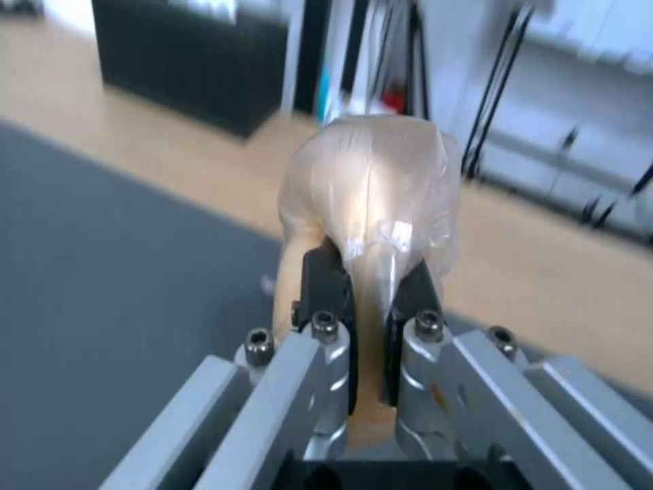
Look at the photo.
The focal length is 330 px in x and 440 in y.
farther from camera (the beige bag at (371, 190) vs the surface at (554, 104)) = The surface at (554, 104).
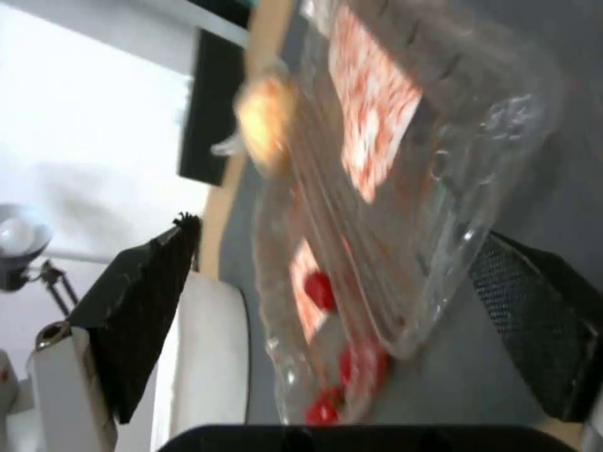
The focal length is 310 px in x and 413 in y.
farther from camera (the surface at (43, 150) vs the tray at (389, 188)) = The surface at (43, 150).
